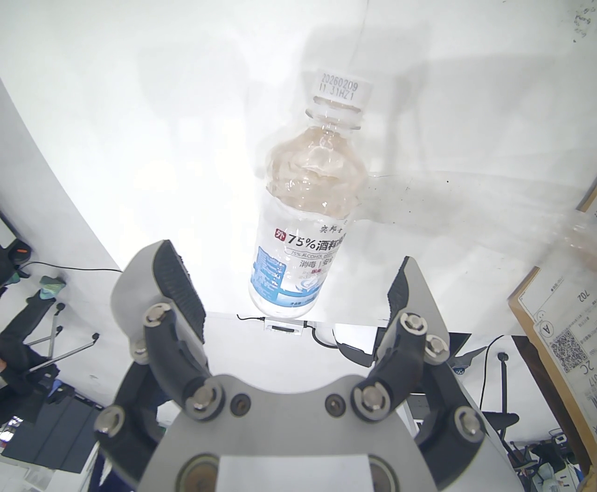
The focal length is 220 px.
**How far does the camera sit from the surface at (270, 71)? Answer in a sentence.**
The surface at (270, 71) sits about 5.2 inches away.

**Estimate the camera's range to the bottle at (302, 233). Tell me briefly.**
Maybe 5.4 inches.

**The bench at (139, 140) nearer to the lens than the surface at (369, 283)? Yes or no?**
Yes.

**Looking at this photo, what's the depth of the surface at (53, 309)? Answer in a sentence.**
I'd say 69.6 inches.

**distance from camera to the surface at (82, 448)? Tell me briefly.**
Close to 116.5 inches.

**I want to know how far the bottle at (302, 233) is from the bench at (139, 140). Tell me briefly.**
About 6.0 inches, straight-line.

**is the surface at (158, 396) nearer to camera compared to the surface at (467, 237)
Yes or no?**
Yes.

